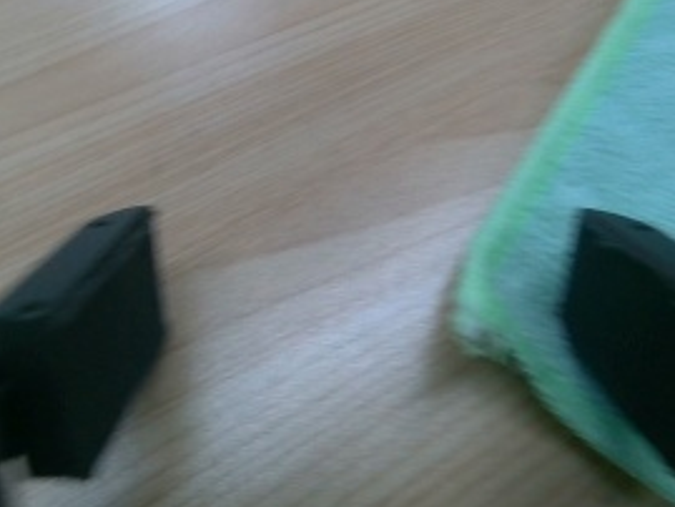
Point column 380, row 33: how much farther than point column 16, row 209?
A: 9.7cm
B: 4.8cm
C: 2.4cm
C
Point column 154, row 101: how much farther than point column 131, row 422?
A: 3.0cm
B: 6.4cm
A
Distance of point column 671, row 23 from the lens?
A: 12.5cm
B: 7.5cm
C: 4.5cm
A
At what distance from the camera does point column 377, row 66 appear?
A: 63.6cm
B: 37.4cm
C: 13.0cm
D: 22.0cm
C
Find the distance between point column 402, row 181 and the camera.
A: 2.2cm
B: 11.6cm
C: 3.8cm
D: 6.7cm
B
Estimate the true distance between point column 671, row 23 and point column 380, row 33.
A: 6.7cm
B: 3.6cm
A
